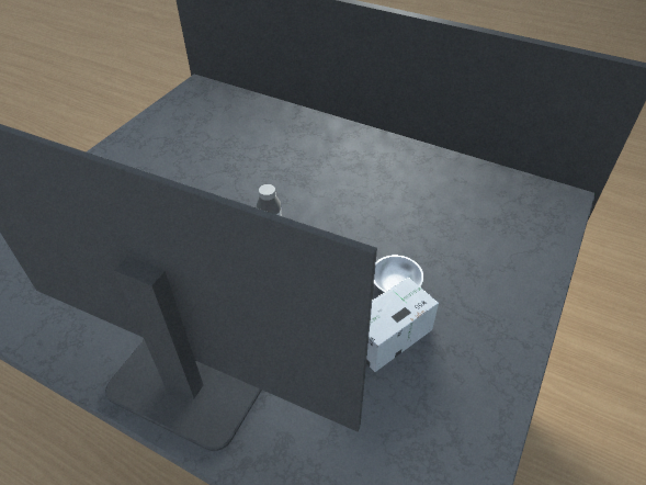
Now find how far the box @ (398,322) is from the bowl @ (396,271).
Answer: 0.178 m.
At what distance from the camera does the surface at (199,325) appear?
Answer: 0.699 m.
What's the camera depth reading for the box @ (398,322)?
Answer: 0.829 m.
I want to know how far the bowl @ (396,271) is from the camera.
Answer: 0.992 m.
